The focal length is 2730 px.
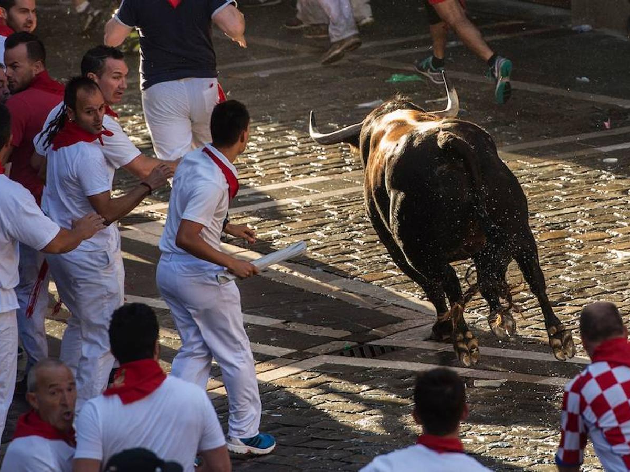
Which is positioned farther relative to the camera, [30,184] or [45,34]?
[45,34]

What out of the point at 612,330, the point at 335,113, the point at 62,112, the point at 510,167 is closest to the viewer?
the point at 612,330

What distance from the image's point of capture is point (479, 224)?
16.6 meters

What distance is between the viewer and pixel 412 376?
16.3m

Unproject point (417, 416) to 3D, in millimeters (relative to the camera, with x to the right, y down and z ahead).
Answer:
(327, 580, 8767)

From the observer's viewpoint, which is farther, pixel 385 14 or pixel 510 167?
pixel 385 14

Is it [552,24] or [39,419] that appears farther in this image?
[552,24]

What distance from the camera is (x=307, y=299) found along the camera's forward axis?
65.1ft

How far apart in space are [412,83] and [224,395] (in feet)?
55.9

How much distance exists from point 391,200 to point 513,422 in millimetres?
3151

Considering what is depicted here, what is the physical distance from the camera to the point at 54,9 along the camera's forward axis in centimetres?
4720

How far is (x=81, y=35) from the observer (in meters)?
42.4

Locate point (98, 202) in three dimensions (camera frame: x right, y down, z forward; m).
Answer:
(-1.12, -0.17, 14.20)

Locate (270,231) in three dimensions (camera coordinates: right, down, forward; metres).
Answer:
(-0.38, -0.04, 23.00)

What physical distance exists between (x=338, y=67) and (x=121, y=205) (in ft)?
71.0

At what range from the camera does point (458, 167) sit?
16456 mm

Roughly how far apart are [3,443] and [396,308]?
475cm

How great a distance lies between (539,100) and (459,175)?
13990 mm

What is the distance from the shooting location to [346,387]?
53.1ft

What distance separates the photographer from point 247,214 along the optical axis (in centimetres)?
2408

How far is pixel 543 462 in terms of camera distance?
13.3 m

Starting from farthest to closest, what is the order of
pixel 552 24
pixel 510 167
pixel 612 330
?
pixel 552 24 → pixel 510 167 → pixel 612 330

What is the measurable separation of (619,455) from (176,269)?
15.2 ft
